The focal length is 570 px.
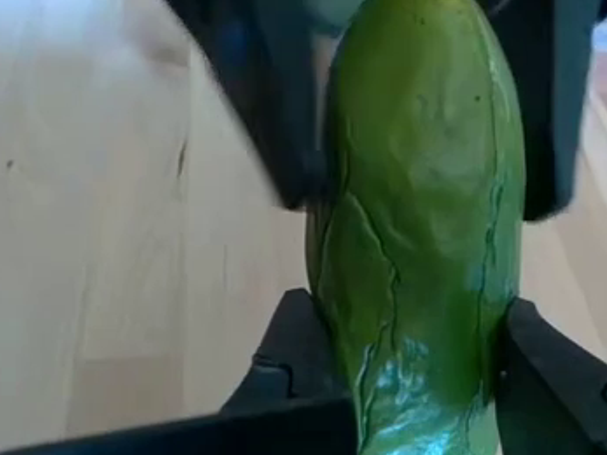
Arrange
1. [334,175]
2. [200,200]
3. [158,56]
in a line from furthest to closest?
[158,56] → [200,200] → [334,175]

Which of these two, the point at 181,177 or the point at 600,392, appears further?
the point at 181,177

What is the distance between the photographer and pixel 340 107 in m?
0.088

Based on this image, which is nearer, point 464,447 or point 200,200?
point 464,447

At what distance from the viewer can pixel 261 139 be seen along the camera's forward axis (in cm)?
8.9

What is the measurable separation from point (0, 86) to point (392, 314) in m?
0.345

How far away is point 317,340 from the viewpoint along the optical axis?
0.084 metres

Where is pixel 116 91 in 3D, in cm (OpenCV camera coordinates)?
(-11.3, -8.3, 37.2)

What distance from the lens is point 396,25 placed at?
3.41 inches

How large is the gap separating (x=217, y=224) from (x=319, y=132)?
0.245 m

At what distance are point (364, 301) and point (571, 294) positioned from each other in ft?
0.954

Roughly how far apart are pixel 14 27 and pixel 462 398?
1.300ft

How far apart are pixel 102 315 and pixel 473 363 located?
0.763 feet

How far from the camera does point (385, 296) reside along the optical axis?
8.8 centimetres

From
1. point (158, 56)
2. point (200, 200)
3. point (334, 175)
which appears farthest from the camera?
point (158, 56)

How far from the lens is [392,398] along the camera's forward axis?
0.296 feet

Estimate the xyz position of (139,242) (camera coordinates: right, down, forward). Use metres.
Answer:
(-0.084, 0.008, 0.312)

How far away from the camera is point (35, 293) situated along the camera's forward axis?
28.9cm

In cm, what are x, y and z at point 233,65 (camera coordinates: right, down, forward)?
(-1.1, -2.5, 9.2)

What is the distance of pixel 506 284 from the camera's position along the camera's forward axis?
0.301 ft

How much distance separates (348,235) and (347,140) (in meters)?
0.014

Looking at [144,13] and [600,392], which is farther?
[144,13]

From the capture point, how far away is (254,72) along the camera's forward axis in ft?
0.285
